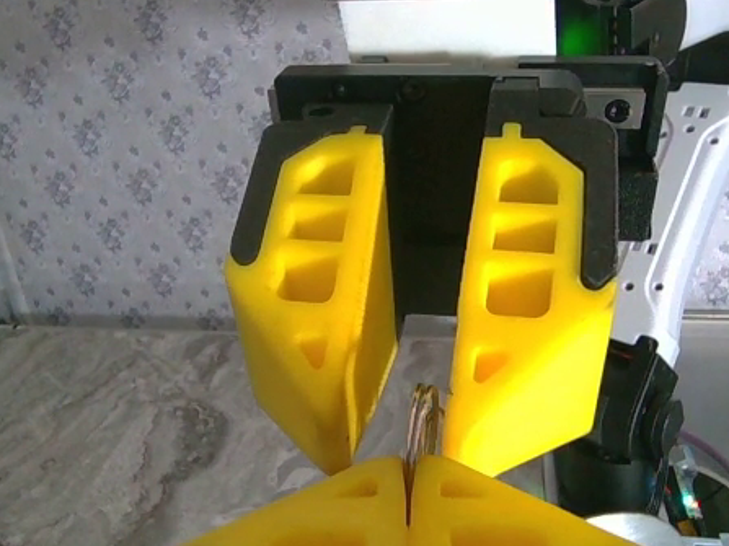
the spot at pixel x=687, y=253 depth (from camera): 40.0 cm.
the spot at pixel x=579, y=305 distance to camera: 10.2 cm.
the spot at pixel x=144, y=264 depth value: 86.7 cm.
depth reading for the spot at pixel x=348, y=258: 11.5 cm.
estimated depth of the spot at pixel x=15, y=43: 76.8 cm.
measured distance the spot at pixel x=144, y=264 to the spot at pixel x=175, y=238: 6.5 cm.
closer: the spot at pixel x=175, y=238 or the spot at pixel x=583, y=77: The spot at pixel x=583, y=77.
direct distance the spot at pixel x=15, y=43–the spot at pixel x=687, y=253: 76.9 cm.
